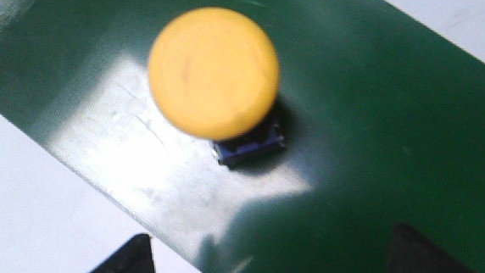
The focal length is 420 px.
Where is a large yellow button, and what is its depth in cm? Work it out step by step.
Location: (214, 64)
Edges: (149, 59), (277, 86)
Apparent size = √((277 − 149)² + (86 − 59)²) = 131 px
True size ≈ 3.9 cm
Depth = focal length × true size / apparent size = 420 × 3.9 / 131 = 12.5 cm
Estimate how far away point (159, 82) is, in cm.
12.2
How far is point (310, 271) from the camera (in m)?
0.18
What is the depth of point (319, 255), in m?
0.18
